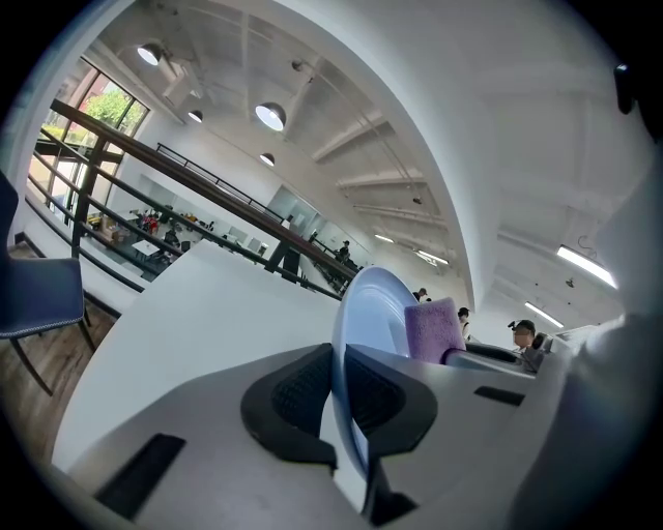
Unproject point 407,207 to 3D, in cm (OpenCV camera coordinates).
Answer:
(245.6, -198.1, 455.2)

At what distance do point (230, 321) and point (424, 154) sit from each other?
65.97 inches

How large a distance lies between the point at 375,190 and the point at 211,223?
613.2 centimetres

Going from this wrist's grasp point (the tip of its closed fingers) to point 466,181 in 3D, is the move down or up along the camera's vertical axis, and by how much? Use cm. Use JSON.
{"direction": "up", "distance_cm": 106.8}

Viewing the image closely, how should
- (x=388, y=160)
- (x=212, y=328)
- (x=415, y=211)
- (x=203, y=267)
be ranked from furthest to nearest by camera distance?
(x=415, y=211) > (x=388, y=160) > (x=203, y=267) > (x=212, y=328)

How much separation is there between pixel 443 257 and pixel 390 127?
4.363 metres

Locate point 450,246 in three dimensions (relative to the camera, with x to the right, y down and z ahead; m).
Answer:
(3.893, -0.731, 4.393)

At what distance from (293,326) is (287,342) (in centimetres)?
9.3

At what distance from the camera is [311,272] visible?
5334mm

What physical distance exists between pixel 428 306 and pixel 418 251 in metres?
6.175

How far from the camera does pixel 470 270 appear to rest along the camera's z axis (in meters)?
2.242

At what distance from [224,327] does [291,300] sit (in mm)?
378

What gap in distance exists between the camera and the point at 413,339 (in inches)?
5.71

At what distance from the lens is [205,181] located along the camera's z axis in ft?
1.949

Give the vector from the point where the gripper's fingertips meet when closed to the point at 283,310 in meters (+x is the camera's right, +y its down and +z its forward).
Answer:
(-0.192, 0.105, 0.472)

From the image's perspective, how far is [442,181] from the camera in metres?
1.172

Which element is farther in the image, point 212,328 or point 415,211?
point 415,211

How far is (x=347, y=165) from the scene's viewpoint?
15.491ft

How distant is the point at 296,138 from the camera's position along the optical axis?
4.457 m

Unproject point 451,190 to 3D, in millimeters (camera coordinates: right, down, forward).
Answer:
(1200, -784, 1248)

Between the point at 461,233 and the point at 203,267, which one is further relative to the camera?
the point at 461,233

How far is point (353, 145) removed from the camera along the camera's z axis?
11.927 feet

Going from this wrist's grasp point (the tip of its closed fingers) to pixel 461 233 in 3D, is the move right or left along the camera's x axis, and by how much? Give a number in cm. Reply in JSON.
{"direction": "right", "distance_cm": 164.9}

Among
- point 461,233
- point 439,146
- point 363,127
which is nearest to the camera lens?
point 439,146

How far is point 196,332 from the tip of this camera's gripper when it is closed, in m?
0.334

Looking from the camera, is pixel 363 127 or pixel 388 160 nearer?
pixel 363 127

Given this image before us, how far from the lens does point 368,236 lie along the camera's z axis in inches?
274.30
